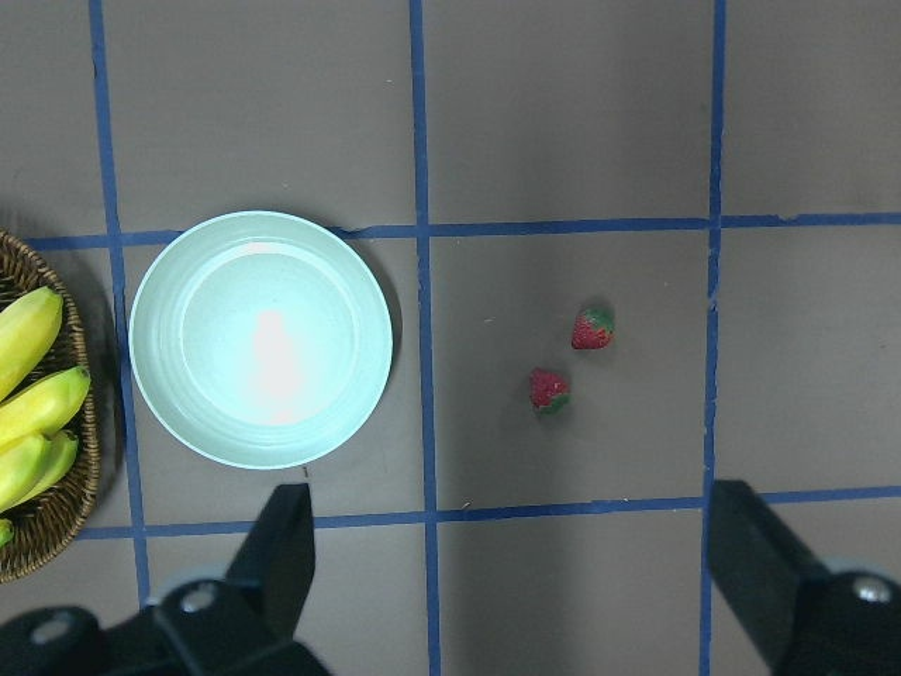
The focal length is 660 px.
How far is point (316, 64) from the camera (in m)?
0.502
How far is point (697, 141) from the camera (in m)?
0.527
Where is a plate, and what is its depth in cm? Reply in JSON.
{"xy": [261, 338], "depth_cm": 51.6}
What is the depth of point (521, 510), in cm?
55.4
